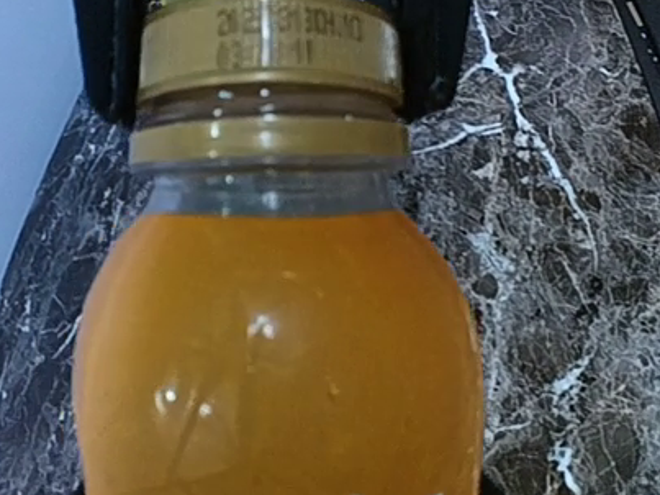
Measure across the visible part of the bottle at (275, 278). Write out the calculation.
Actual size ~ 4.9 cm
Opposite edges: (97, 278), (454, 278)
Apparent size = 454 - 97 = 357 px
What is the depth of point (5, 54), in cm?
74.4
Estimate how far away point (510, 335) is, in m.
0.293
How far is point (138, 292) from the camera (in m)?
0.064
